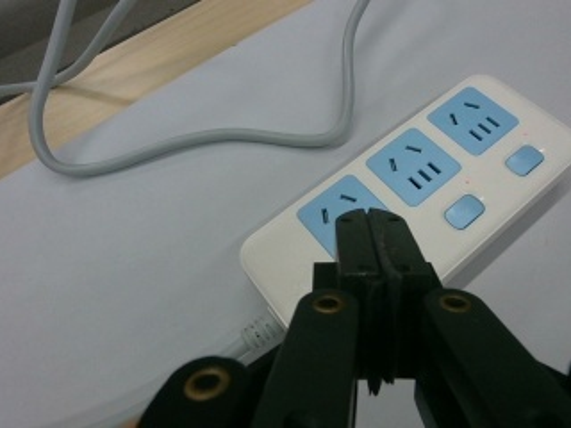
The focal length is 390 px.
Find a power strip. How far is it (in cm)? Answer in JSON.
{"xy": [422, 191], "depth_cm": 18.1}
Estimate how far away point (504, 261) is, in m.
0.195
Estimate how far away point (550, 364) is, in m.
0.172
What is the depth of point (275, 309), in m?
0.161
